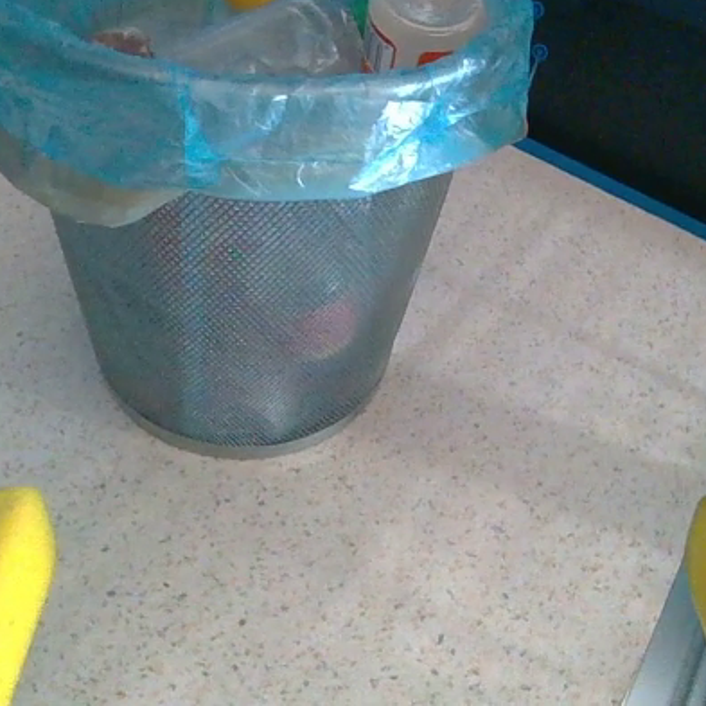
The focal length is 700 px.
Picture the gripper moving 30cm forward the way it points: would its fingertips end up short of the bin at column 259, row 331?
nope

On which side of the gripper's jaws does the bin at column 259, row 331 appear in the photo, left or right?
left

